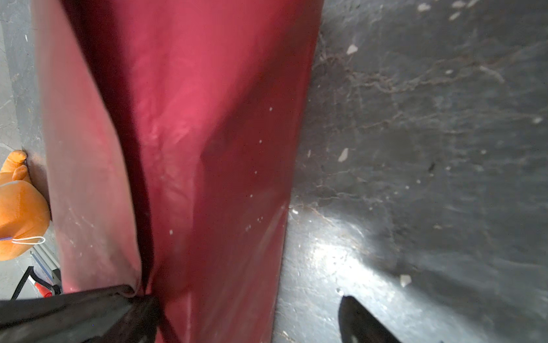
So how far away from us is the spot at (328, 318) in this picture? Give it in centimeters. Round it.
13 centimeters
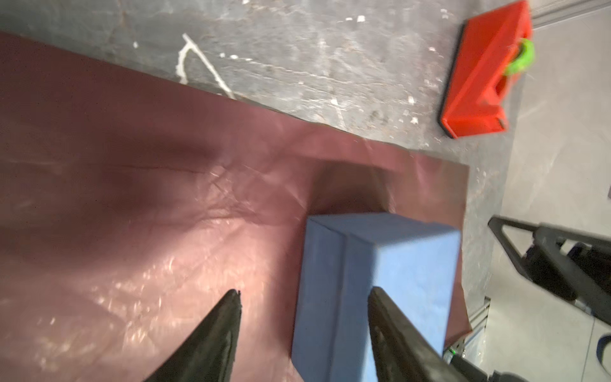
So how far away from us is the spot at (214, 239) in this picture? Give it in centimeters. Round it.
14 centimeters
